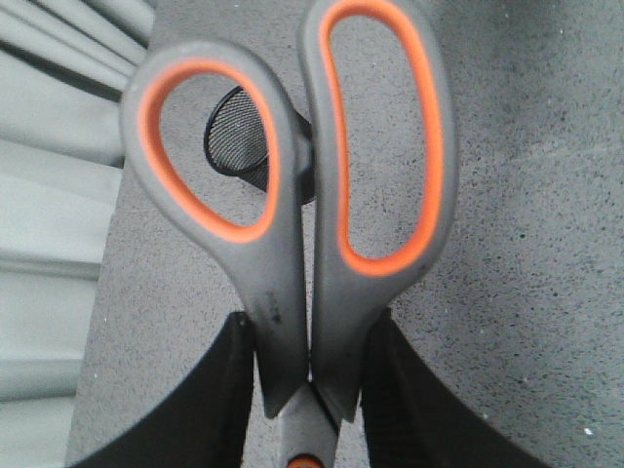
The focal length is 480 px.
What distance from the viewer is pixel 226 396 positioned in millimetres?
78

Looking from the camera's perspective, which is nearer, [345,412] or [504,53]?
[345,412]

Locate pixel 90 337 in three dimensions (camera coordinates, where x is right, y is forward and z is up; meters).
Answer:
(-0.264, 0.575, -0.146)

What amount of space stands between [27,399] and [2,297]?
4.65 inches

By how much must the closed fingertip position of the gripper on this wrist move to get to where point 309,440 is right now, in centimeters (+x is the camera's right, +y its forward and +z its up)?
(0.0, 0.2, -2.2)

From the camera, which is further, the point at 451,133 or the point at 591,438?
the point at 591,438

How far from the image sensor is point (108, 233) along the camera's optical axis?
61.4 cm

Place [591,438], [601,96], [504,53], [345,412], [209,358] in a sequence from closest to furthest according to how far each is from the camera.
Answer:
[209,358] < [345,412] < [591,438] < [601,96] < [504,53]

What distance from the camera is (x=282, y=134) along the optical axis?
100 mm

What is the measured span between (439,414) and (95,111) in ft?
2.190

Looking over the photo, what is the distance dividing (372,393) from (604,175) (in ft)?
1.053

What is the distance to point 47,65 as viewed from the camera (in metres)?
0.592

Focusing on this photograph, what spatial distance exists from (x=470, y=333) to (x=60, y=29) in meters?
0.577

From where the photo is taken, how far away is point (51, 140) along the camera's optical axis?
1.937 feet

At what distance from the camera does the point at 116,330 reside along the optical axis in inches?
21.92

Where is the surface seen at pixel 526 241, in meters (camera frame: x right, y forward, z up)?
(0.158, 0.359, -0.020)

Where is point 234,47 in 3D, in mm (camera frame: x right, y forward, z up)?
(-16, 101, 35)

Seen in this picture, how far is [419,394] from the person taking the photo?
8.0cm

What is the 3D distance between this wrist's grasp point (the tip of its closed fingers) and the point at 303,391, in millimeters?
9

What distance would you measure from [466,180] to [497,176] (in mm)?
24

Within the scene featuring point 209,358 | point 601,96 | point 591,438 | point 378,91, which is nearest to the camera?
point 209,358

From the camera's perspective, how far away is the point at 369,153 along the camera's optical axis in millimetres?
452

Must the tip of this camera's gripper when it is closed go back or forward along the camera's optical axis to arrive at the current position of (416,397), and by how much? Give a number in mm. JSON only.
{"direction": "back", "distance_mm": 38}

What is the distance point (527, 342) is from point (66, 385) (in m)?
0.503

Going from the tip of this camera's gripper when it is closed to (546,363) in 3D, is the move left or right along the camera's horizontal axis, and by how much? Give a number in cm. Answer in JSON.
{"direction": "right", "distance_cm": 16.0}

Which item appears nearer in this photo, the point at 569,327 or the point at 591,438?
the point at 591,438

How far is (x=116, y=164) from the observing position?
0.668 meters
